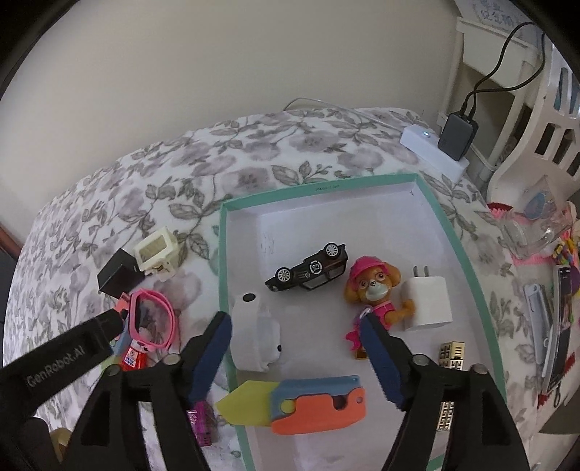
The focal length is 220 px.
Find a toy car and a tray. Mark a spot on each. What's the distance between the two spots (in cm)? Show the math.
Toy car: pixel (327, 263), depth ≈ 18.0 cm
Tray: pixel (391, 218), depth ≈ 23.1 cm
Difference in the image plane ≈ 9.6 cm
Depth difference = 23.1 - 18.0 = 5.1 cm
Total distance = √(difference in the image plane² + depth difference²) = √(9.6² + 5.1²) = 10.9 cm
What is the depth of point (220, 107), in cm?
37.3
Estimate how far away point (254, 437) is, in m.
0.14
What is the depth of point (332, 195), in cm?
24.0
